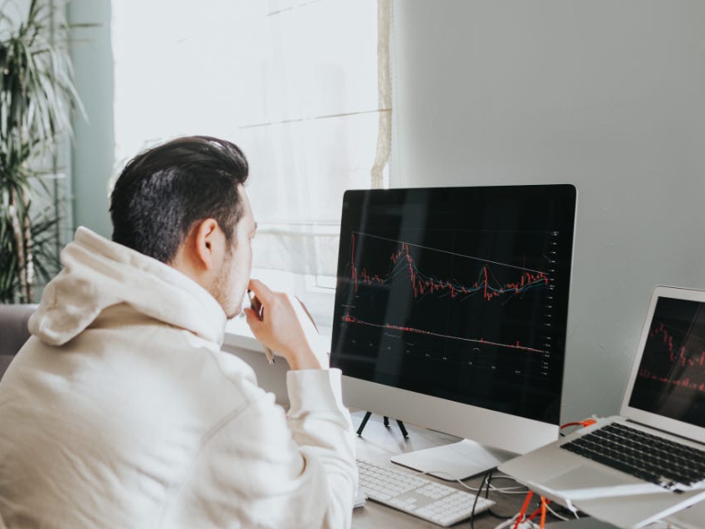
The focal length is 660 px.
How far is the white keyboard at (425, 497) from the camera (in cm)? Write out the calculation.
Edges: (357, 463), (487, 510)
Actual size ≈ 24.5 cm
Size in the image = √((487 − 357)² + (510 − 463)²) = 138 px
Distance from the camera = focal length × actual size ÷ size in the image = 660 × 24.5 ÷ 138 = 117.2 cm
